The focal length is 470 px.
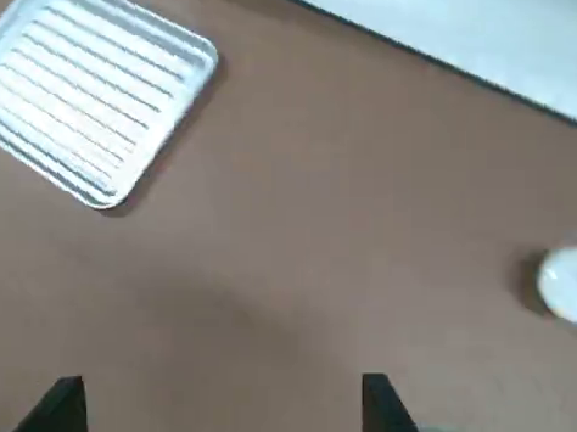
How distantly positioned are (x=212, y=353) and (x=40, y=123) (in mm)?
295

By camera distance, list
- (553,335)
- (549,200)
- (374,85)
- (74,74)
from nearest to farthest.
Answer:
(553,335)
(549,200)
(374,85)
(74,74)

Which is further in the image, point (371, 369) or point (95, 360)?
point (95, 360)

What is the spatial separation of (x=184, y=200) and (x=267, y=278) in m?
0.106

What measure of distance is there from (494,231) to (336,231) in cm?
12.6

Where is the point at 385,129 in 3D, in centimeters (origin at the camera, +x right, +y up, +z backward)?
(8.5, 7.7, -42.5)

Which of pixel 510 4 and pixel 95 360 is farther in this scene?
pixel 510 4

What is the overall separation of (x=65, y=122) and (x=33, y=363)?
23.6 centimetres

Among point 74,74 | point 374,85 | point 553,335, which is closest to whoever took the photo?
point 553,335

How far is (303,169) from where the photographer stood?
1.392 ft

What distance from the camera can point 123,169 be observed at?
44.0 centimetres

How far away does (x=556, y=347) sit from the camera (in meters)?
0.366

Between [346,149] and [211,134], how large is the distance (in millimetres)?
127

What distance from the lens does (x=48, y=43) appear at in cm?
49.0

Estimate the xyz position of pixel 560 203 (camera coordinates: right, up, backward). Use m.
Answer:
(0.216, 0.010, -0.391)

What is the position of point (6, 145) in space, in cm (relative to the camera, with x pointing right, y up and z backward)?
(-29.0, 7.3, -46.2)

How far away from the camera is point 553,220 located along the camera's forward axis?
389 mm

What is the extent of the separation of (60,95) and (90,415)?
0.315 m

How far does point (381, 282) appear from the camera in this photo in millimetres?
392

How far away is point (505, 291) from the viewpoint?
1.246 feet

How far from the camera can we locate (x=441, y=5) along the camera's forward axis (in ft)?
1.472

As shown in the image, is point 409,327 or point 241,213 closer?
point 409,327

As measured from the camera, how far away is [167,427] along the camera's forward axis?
383 millimetres
